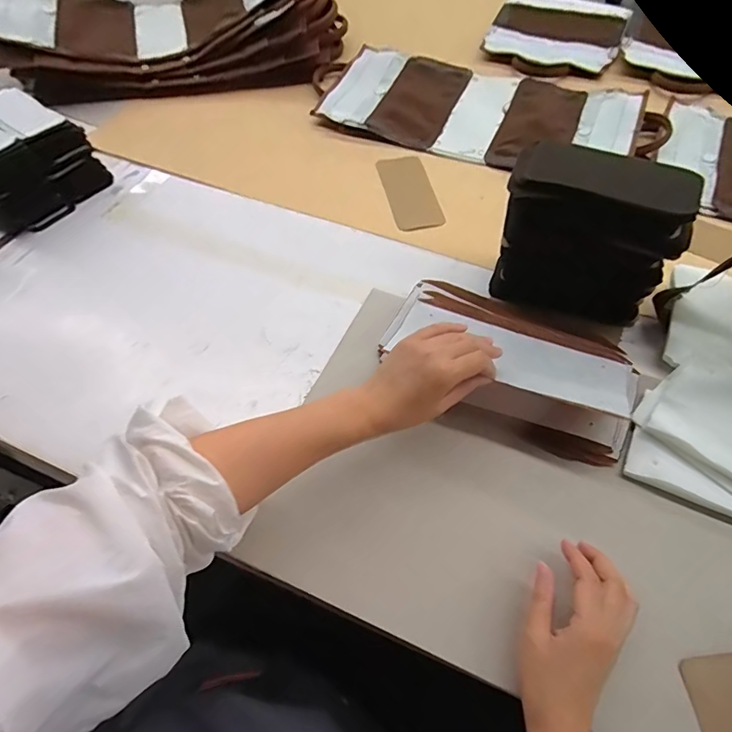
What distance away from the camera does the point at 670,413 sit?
0.434m

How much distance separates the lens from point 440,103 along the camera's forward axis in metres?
0.808

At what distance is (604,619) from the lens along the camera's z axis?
0.324 m

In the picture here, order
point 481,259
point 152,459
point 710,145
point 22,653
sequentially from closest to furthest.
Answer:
point 22,653, point 152,459, point 481,259, point 710,145

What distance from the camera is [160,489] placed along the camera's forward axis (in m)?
0.324

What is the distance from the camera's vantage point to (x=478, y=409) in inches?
19.24

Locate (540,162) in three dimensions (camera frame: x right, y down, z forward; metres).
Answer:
(0.182, -0.208, 0.471)

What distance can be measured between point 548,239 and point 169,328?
468 mm

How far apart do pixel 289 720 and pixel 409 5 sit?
45.49 inches

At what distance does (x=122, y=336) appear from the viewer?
594mm

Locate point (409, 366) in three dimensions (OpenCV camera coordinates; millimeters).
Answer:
(41, 2, 406)

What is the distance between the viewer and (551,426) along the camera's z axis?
46.7cm

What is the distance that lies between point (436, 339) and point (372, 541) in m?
0.230

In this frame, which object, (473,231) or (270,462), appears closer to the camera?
(270,462)

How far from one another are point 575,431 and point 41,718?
0.469m

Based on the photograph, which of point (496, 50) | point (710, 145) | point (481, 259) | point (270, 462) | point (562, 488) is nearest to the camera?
point (270, 462)

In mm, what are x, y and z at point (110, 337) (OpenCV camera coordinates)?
(-313, -31, 591)

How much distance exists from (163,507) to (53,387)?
330mm

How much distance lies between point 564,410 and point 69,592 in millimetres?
437

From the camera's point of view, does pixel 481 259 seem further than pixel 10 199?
No

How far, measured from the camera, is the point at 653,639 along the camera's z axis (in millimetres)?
355

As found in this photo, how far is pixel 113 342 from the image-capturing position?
0.588 meters

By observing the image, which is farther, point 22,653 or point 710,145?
point 710,145
